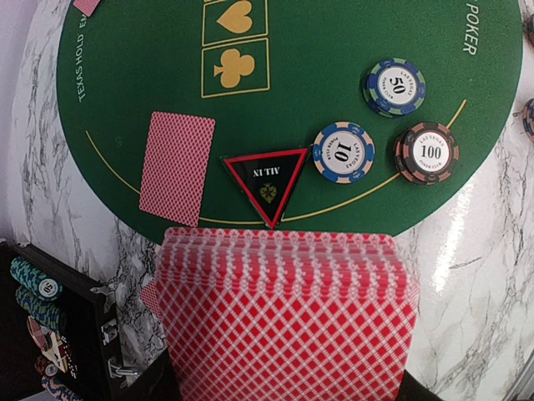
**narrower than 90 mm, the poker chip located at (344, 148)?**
yes

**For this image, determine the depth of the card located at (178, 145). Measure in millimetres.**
about 218 mm

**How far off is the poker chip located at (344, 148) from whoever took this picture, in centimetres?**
about 17 cm

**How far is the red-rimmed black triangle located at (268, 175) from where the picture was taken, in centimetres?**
about 19 cm

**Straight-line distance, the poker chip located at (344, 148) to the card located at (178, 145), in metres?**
about 0.13 m

